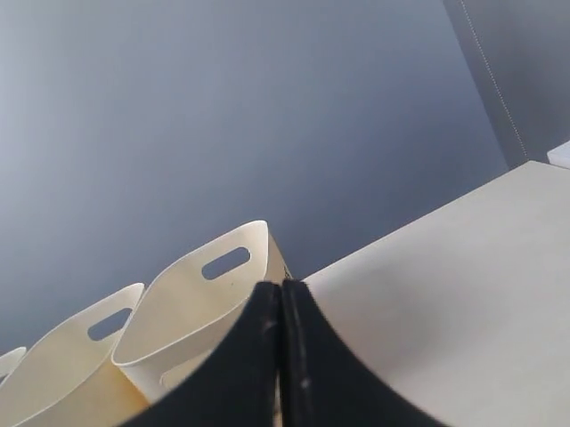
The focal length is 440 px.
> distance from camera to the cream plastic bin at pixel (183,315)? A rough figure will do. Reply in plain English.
It's about 592 millimetres away.
